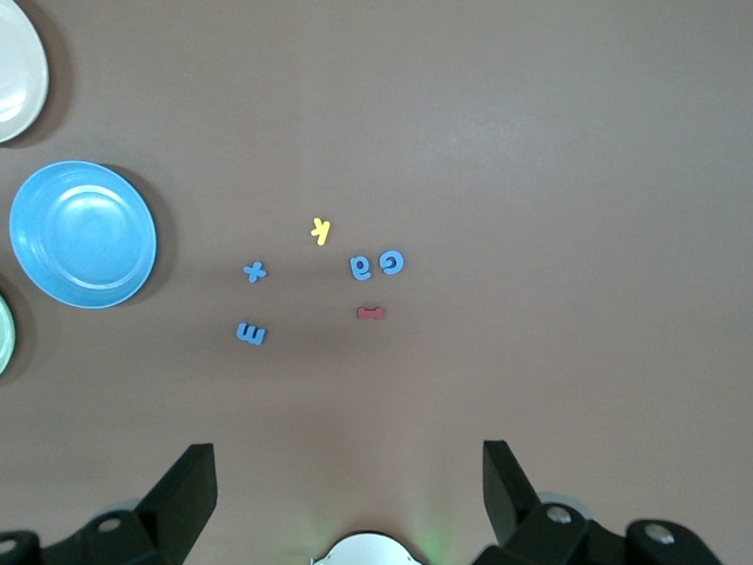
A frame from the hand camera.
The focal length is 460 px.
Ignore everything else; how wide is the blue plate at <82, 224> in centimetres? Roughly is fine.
20

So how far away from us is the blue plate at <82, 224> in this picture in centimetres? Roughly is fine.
62

